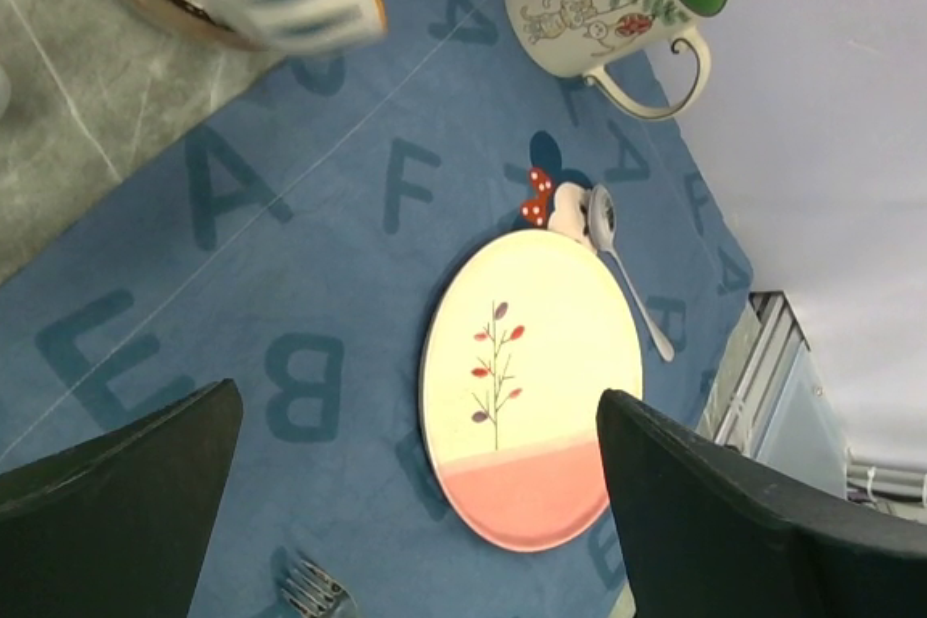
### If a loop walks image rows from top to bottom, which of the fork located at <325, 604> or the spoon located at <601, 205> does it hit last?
The fork

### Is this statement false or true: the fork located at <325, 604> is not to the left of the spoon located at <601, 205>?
False

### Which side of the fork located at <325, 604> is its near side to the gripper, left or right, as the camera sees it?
Right

